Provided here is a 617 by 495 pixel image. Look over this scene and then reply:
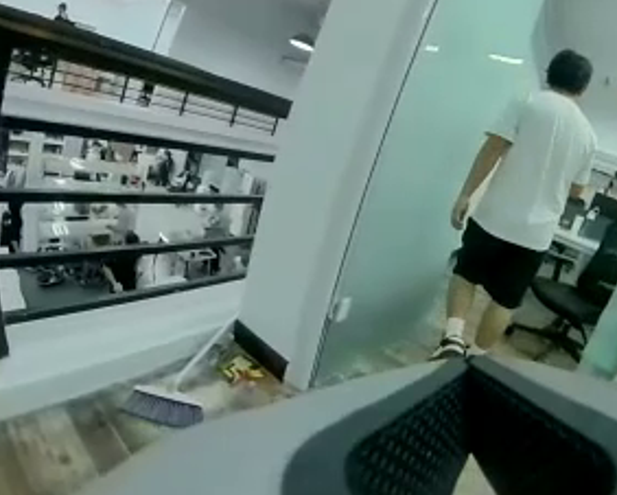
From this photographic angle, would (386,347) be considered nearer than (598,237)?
Yes

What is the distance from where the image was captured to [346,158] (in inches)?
40.90

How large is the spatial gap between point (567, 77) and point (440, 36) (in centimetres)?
68.8

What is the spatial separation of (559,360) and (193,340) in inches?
81.82

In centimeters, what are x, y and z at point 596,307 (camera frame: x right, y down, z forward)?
(165.2, 43.8, 146.0)

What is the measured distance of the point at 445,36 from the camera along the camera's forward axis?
930mm

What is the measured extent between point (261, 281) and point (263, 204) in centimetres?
29.2

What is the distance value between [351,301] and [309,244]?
10.87 inches

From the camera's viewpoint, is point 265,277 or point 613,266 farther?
point 613,266

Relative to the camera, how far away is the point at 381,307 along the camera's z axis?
147.9 cm

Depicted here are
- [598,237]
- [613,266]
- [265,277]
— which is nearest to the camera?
[265,277]

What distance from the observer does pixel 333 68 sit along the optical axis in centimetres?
104.9

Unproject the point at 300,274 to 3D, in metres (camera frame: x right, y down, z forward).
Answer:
(-0.028, 0.095, 1.218)

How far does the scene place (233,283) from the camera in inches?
62.61

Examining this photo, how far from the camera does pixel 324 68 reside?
1.073 m

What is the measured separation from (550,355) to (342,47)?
217.1 centimetres

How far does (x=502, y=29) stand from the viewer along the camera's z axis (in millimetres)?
1123

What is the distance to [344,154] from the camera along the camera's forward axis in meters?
1.043

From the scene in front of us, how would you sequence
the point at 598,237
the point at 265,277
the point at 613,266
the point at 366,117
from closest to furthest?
the point at 366,117 → the point at 265,277 → the point at 613,266 → the point at 598,237

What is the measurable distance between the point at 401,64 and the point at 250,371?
1.219 meters

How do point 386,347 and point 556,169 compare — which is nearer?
point 556,169

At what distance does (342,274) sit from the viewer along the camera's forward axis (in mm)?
1159

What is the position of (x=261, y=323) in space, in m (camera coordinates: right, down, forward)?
(-0.191, 0.296, 1.395)
